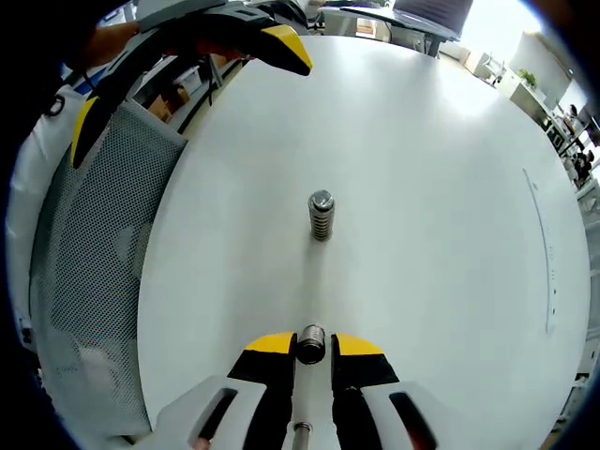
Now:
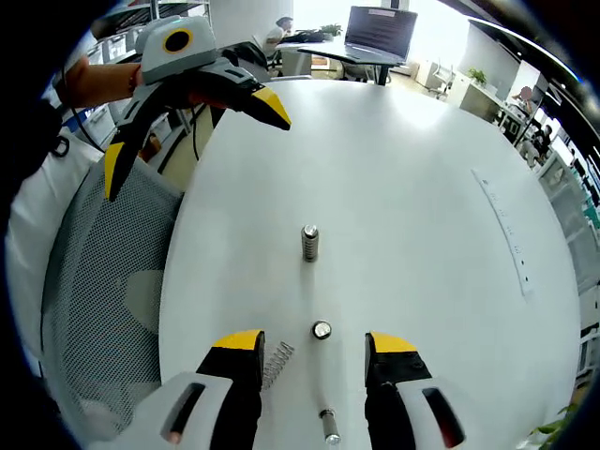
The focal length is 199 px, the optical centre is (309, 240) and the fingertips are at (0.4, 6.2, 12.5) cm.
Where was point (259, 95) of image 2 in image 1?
[271, 31]
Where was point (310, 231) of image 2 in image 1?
[322, 201]
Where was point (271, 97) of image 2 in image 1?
[289, 35]
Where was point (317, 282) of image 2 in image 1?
[327, 267]
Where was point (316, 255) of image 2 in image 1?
[329, 233]
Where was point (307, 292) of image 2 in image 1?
[310, 278]
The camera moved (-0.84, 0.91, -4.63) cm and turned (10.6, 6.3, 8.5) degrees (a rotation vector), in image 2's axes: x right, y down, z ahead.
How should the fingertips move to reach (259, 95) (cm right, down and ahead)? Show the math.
Same point in image 1: (271, 31)
Lens distortion: too large to triangulate
Estimated depth ≈ 13.1 cm
Right of the camera ≈ -4.2 cm
Down from the camera ≈ -12.2 cm
From the fingertips = (right, down, depth) − fingertips = (-4.2, -12.2, 13.1) − (0.4, 6.2, 12.5) = (-4.6, -18.4, 0.6) cm
Would the fingertips close on that exact spot? no
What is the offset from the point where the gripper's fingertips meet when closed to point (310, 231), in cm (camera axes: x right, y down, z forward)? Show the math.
Same point in image 1: (322, 201)
Lens distortion: small
With the camera's turn undone = (322, 201) rotated by (-10.6, -6.3, -8.5) degrees = (297, 238)
Parallax in x = 297 − 310 = -13 px
Pixels from centre = 297 − 309 = -12 px
Depth = (focal length × move right − pixels from centre × move ahead) ÷ parallax = (199 × (-0.84) − (-12) × (-4.63)) ÷ (-13) = (-167.16 − 55.56) ÷ (-13) = -222.72 ÷ (-13) = 17.1 cm
Right of the camera = (x − centre x) × depth ÷ focal length = (310 − 309) × 17.1 ÷ 199 = 0.1 cm
Down from the camera = (y − centre y) × depth ÷ focal length = (231 − 240) × 17.1 ÷ 199 = -0.8 cm
From the fingertips = (right, down, depth) − fingertips = (0.1, -0.8, 17.1) − (0.4, 6.2, 12.5) = (-0.3, -7.0, 4.6) cm
Would the fingertips close on that exact spot? no
